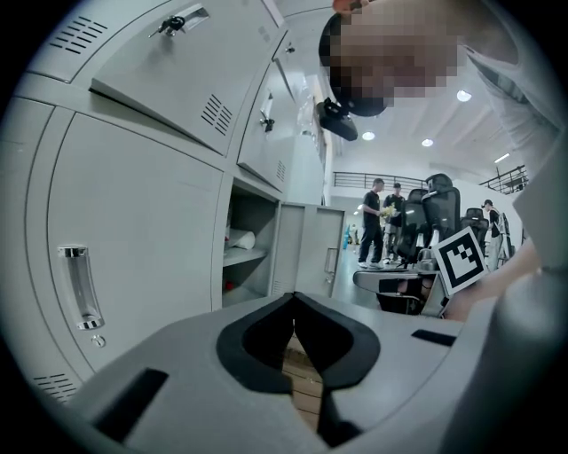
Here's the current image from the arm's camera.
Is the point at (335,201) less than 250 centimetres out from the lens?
nope
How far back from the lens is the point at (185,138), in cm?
16.0 centimetres from the camera.
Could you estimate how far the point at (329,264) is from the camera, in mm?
I'd say 482 millimetres.
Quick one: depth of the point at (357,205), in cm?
It's 552.4 centimetres away.
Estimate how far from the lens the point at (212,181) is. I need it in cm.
Approximately 22.9 centimetres.
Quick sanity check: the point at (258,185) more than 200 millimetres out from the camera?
yep
